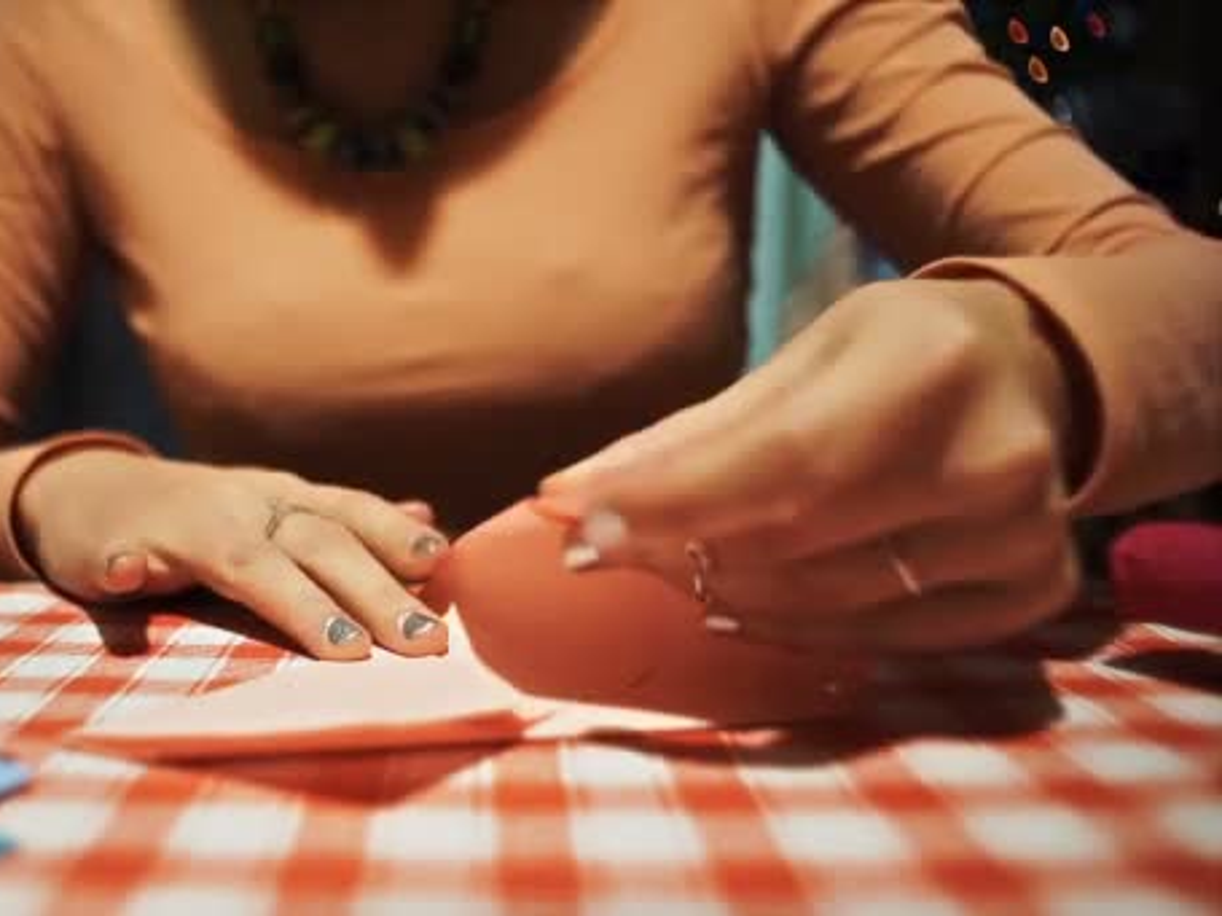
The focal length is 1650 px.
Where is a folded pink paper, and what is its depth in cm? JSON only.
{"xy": [511, 670], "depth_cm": 50.7}
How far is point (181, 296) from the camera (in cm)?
81.3
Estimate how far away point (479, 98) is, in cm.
80.5
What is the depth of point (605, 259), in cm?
78.1
